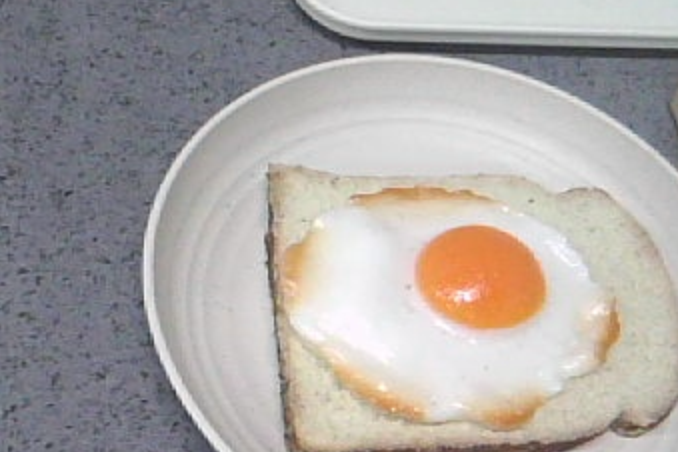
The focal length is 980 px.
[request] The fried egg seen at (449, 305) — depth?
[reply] It's about 12 in away.
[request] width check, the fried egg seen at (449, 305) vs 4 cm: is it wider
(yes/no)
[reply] yes
